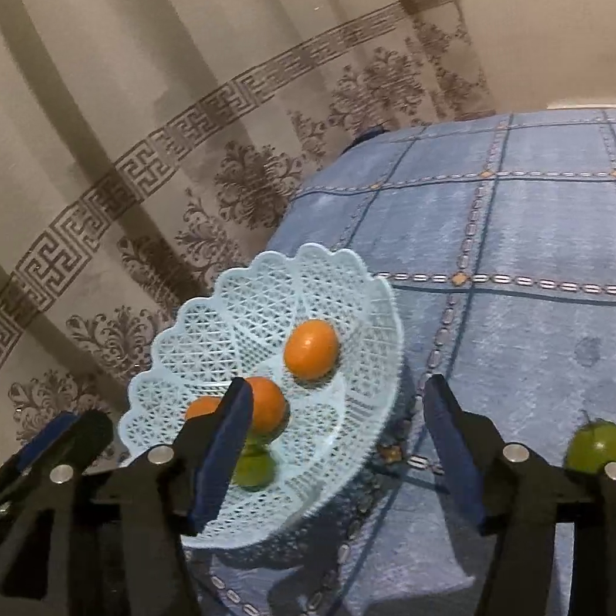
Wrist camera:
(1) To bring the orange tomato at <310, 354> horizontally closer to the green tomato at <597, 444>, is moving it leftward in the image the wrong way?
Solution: Yes
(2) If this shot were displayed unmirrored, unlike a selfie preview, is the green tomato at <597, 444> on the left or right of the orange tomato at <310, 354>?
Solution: Right
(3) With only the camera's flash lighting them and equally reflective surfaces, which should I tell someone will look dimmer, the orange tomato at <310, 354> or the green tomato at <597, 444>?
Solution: The orange tomato
